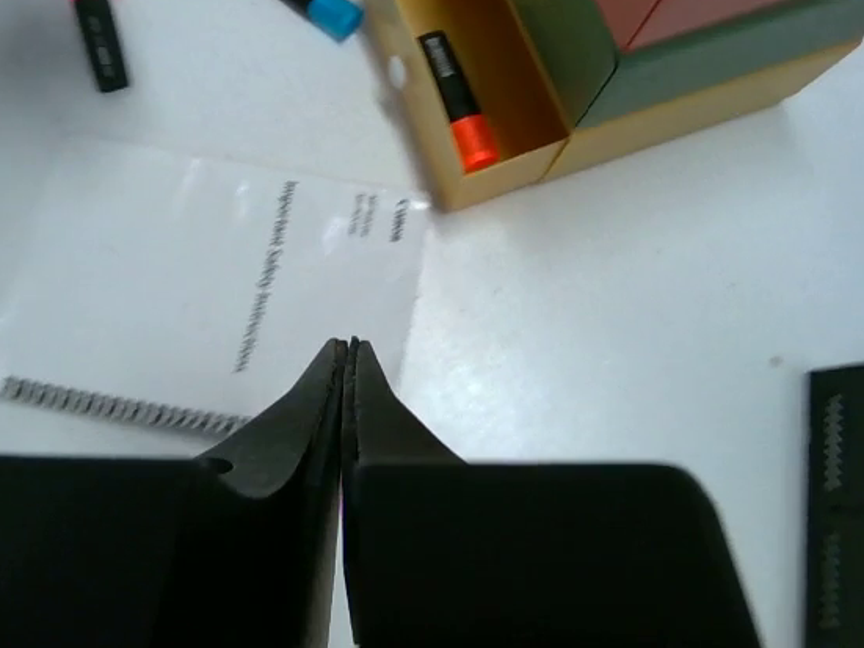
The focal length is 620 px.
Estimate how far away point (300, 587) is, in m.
0.06
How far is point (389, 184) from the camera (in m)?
0.42
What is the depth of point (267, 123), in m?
0.43
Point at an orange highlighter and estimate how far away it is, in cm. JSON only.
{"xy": [474, 140], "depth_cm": 40.4}
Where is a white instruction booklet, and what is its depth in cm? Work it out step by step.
Location: (184, 284)
Edge pixels: (22, 265), (408, 330)
Size in pixels = sqrt((408 - 22)**2 + (330 - 265)**2) = 391 px
Real size ~ 25.9 cm
Depth = focal length * real size / size in pixels = 620 * 25.9 / 391 = 41.1 cm
